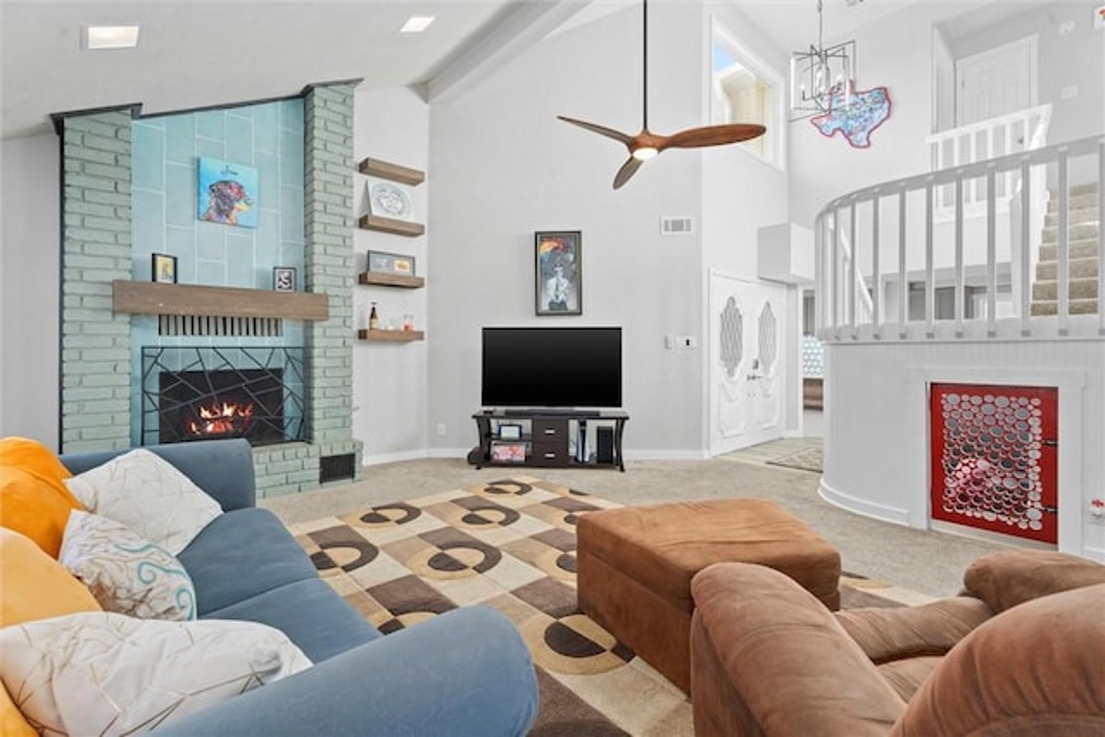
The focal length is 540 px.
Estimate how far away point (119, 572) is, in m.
1.198
